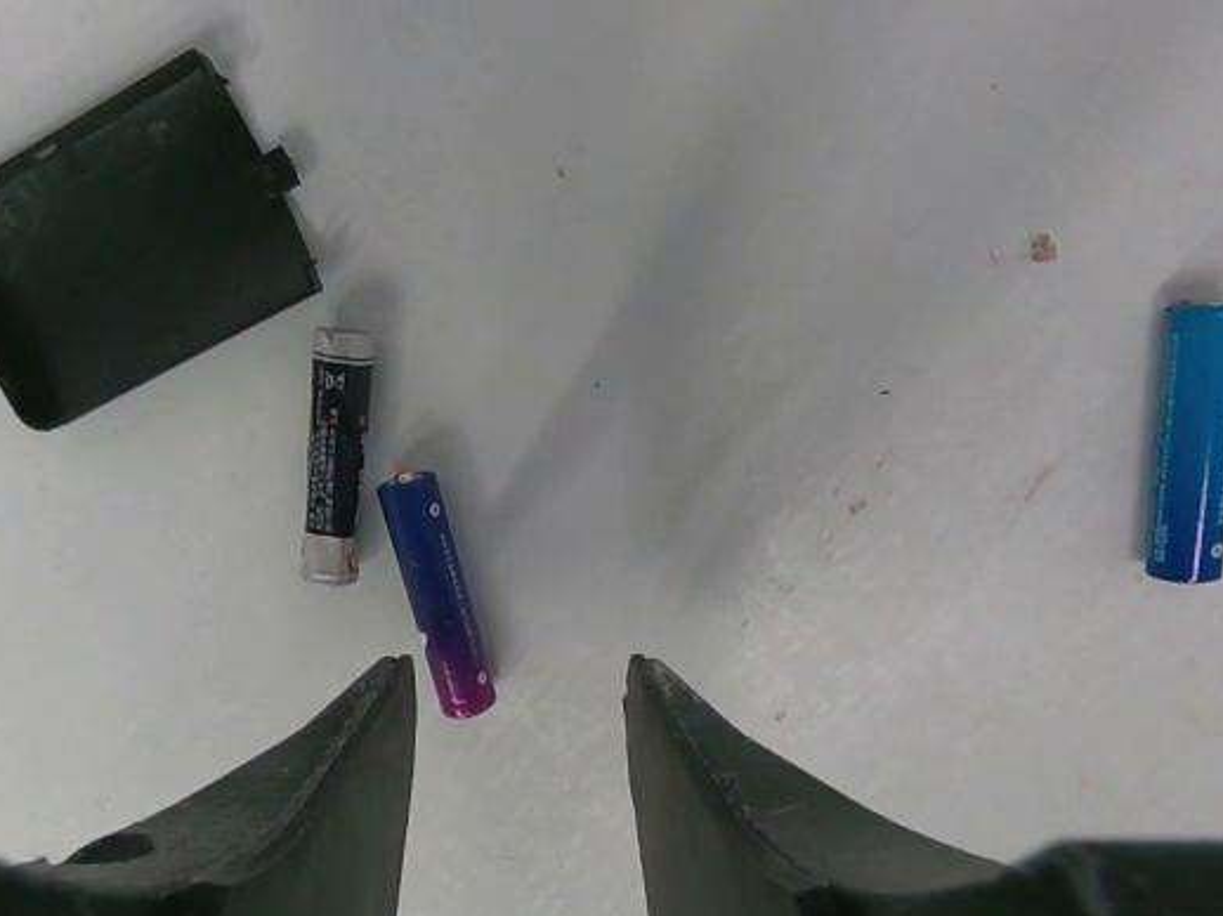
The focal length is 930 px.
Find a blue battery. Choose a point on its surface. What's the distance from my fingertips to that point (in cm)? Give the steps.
Where the fingertips would meet: at (517, 677), depth: about 14.9 cm
Blue battery: at (1205, 352), depth: about 13.5 cm
Ahead = object depth - fingertip depth = 13.5 - 14.9 = -1.4 cm
Right of the fingertips: about 10.2 cm
Down from the fingertips: about -4.9 cm
Straight-line distance = sqrt(ahead^2 + right^2 + down^2) = sqrt((-1.4)^2 + 10.2^2 + (-4.9)^2) = 11.4 cm
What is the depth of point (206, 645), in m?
0.17
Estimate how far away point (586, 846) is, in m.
0.18
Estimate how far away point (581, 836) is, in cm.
18.1
